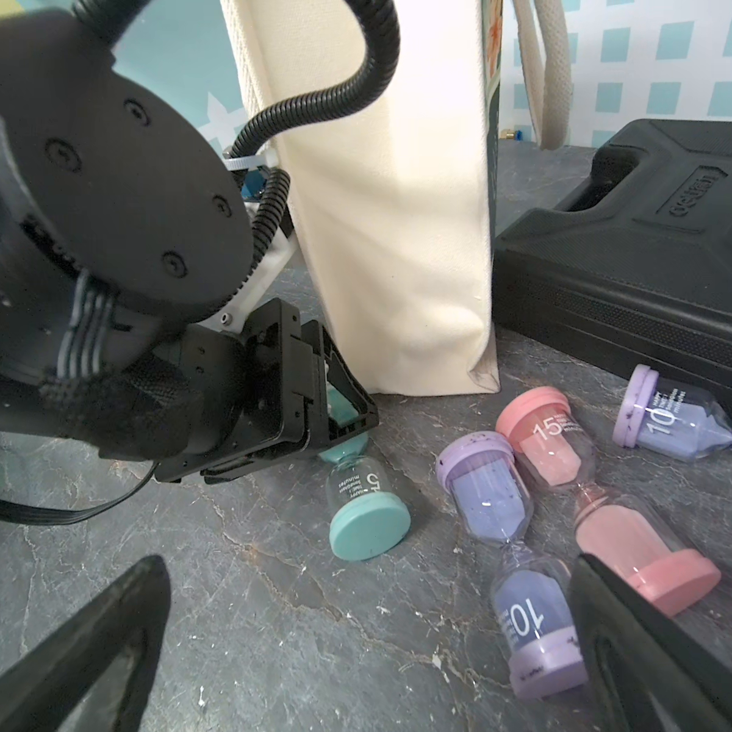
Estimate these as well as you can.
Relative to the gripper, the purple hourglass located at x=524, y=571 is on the right.
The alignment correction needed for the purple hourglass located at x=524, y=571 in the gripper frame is 0.065 m to the right and 0.068 m down.
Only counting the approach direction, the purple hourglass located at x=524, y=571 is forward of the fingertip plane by 0.056 m.
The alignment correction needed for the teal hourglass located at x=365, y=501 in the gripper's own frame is 0.004 m to the left and 0.067 m down.
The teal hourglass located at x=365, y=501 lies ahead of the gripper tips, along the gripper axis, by 0.092 m.
